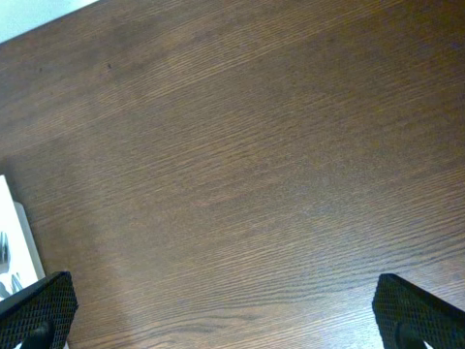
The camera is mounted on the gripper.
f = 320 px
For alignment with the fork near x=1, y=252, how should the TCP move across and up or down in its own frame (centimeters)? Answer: The alignment correction needed for the fork near x=1, y=252 in the tool frame is 25.6 centimeters to the left and 16.2 centimeters down.
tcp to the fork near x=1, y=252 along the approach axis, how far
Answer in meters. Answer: The fingertips would draw even with the fork near x=1, y=252 after a forward move of 0.216 meters.
